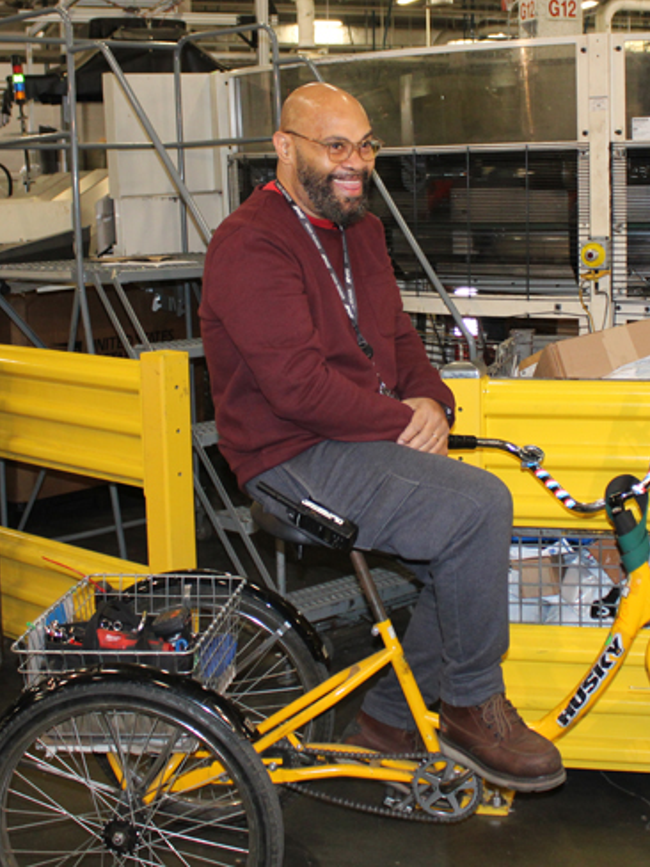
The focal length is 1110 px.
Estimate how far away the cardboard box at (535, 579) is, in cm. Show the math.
Edge pixels: (510, 576), (561, 576)
Physical size ≈ 13.6 cm
Apparent size = 561 − 510 = 51 px
Distance from the camera = focal length × physical size ÷ apparent size = 1110 × 13.6 ÷ 51 = 296.0 cm
